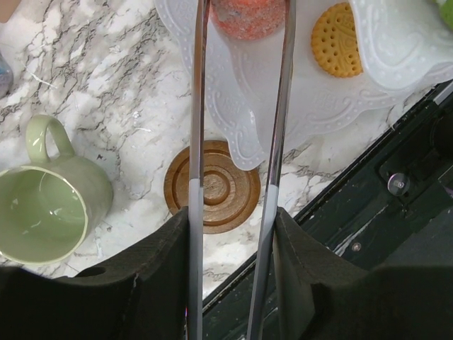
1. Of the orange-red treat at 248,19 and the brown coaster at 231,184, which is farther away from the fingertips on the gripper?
The brown coaster.
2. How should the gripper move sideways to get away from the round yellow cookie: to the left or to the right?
Left.
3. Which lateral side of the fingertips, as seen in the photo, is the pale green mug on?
Left.
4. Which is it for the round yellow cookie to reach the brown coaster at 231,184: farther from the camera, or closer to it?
Farther.
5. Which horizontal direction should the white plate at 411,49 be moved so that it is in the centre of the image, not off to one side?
Left.
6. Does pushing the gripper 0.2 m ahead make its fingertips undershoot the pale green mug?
No.
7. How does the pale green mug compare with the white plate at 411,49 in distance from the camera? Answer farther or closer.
Farther.
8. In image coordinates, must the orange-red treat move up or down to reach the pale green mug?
Down.
